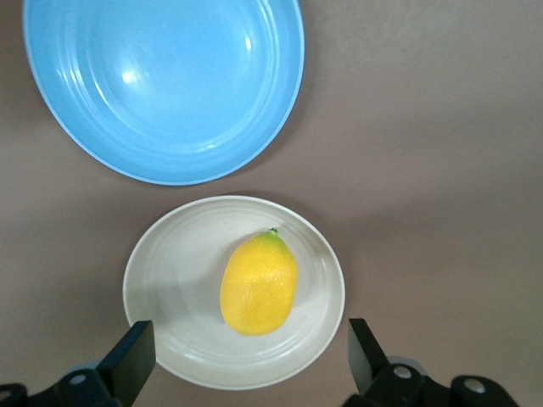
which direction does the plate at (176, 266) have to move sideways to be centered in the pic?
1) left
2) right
2) right
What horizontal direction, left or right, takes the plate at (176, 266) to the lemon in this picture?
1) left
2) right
2) right
